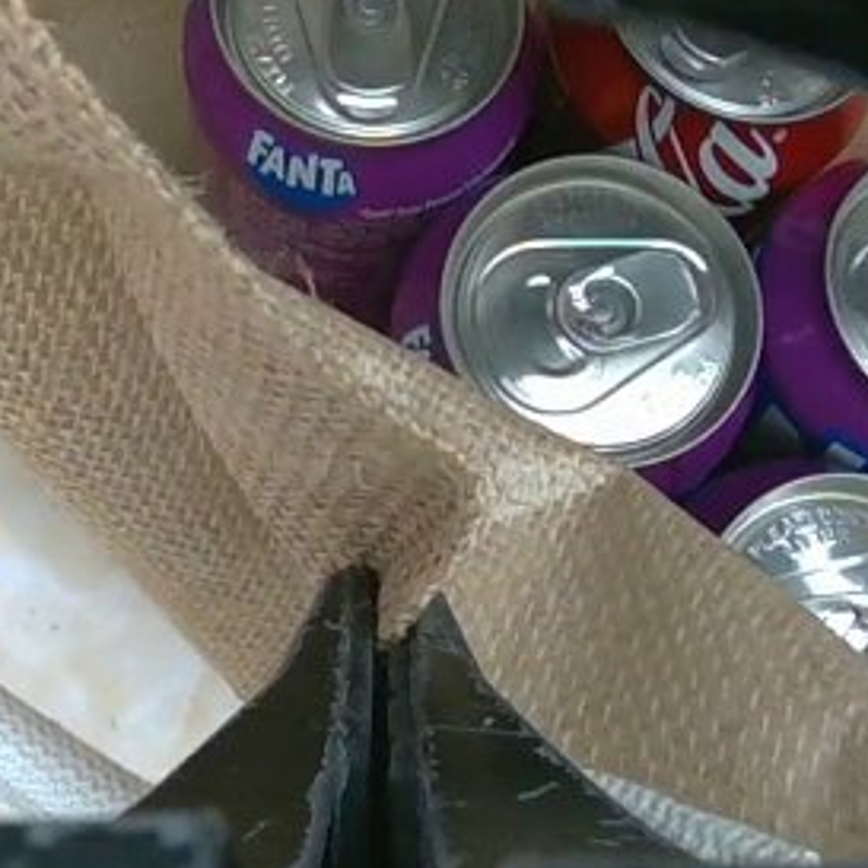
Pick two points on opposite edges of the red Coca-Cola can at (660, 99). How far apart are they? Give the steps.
True size ≈ 5.4 cm
Edges: (551, 50), (821, 171)
Size in the image = sqrt((821 - 551)^2 + (171 - 50)^2) = 296 px
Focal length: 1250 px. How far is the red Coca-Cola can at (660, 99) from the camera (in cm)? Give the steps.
Distance from the camera = focal length * true size / size in the image = 1250 * 5.4 / 296 = 22.8 cm
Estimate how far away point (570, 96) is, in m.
0.226
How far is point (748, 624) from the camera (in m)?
0.153
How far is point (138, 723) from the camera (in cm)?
29.2
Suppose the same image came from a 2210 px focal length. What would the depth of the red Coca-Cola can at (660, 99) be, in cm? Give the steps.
Distance from the camera = focal length * true size / size in the image = 2210 * 5.4 / 296 = 40.3 cm
